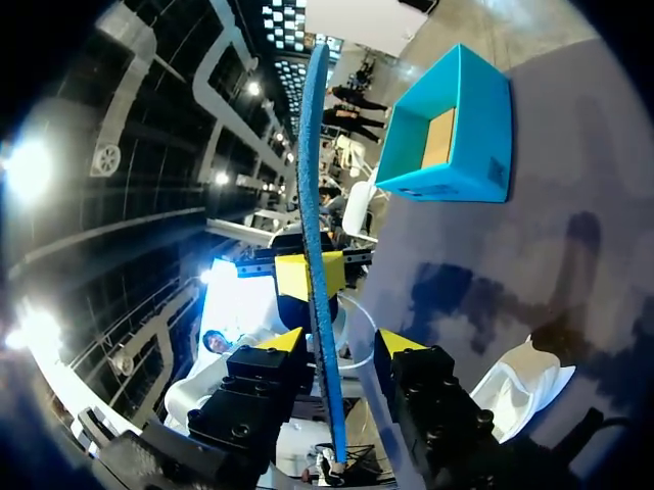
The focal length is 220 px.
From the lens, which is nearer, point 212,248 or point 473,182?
point 473,182

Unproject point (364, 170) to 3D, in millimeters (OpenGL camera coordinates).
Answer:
(280, 986, -2506)

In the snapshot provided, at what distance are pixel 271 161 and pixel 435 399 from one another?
303.96 inches

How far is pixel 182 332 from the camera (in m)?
5.160

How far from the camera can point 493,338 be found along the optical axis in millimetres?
255

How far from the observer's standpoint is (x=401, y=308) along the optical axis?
569mm

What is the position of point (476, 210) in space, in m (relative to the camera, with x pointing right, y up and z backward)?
(0.266, 0.080, -0.359)

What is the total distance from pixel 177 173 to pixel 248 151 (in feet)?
9.481

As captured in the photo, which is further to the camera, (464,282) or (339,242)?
(339,242)

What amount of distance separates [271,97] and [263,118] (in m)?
0.879

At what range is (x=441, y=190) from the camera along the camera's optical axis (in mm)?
383

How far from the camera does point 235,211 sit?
21.114ft

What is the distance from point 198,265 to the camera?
228.16 inches

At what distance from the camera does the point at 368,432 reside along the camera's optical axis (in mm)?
1702

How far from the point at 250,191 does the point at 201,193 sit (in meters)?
1.760

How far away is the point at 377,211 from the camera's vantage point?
3064 millimetres

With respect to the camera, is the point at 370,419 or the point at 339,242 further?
the point at 339,242

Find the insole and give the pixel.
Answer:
(312, 204)
